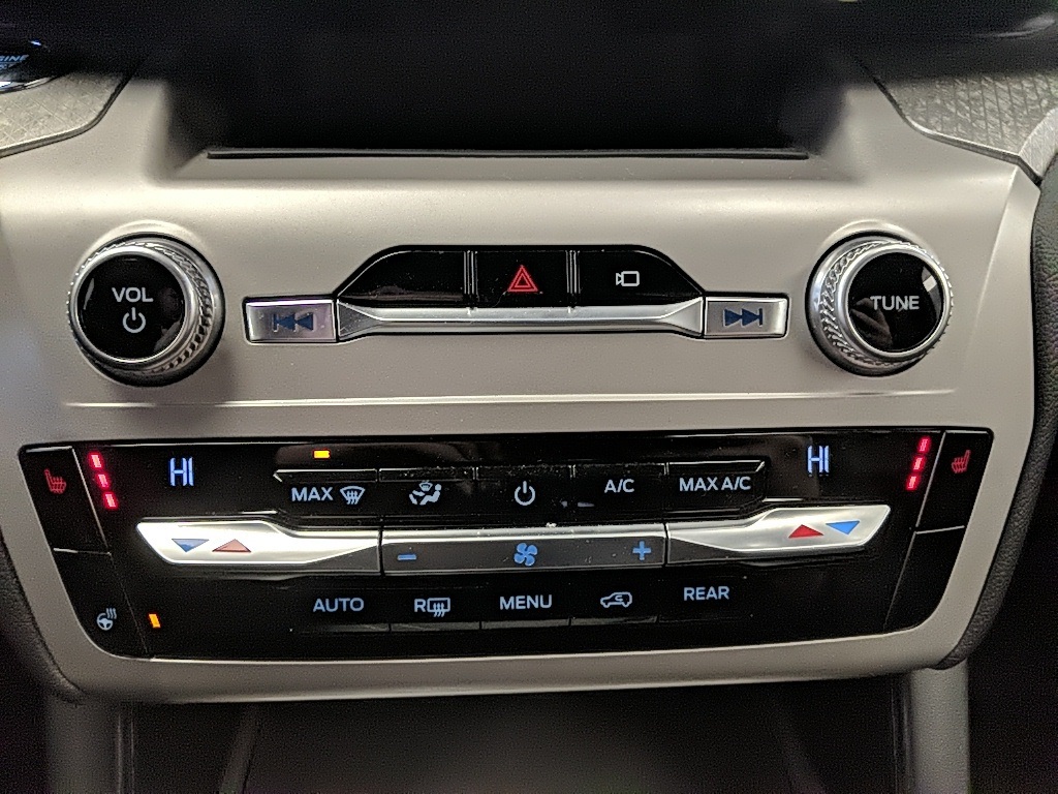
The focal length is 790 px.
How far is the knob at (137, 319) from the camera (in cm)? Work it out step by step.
Endpoints: (69, 310), (224, 310)
Physical span ≈ 4.1 cm
Apparent span = 224 - 69 = 155 px
Distance from the camera = focal length * physical span / apparent span = 790 * 4.1 / 155 = 20.9 cm
